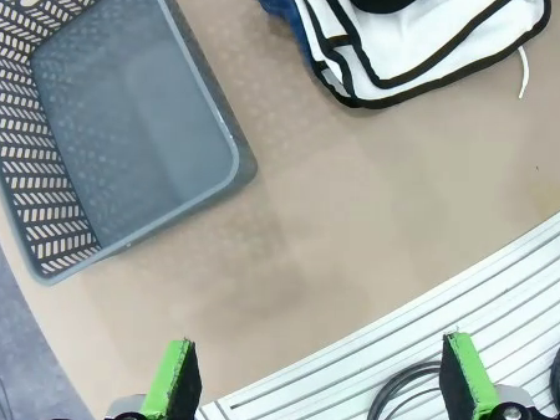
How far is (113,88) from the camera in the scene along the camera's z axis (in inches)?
18.62

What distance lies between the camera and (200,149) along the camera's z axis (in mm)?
461

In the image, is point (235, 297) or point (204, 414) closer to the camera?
point (235, 297)

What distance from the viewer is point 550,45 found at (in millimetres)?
404

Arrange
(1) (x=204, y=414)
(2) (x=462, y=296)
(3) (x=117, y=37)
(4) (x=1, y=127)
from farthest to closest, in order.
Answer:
1. (1) (x=204, y=414)
2. (2) (x=462, y=296)
3. (3) (x=117, y=37)
4. (4) (x=1, y=127)

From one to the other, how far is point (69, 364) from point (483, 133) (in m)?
0.554

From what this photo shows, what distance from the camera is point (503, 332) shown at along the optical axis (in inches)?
22.11

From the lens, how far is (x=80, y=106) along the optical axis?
0.480m

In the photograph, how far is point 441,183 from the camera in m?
0.431

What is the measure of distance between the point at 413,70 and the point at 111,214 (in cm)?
35.2

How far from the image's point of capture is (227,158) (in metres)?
0.458

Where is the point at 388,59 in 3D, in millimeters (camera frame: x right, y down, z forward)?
(100, -141, 395)

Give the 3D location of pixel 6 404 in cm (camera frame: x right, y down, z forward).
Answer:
(-120.4, 84.6, 158.2)

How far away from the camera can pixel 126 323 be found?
48.8 cm

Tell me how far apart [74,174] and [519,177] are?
1.608ft

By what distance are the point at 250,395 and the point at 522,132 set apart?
503mm

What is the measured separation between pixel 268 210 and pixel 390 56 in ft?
0.637

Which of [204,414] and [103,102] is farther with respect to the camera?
[204,414]

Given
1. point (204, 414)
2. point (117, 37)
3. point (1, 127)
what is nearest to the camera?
point (1, 127)

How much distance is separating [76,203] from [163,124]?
135mm

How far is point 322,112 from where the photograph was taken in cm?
44.5

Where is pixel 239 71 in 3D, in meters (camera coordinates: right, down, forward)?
(-0.043, -0.145, 0.456)

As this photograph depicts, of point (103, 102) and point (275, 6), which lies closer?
point (275, 6)
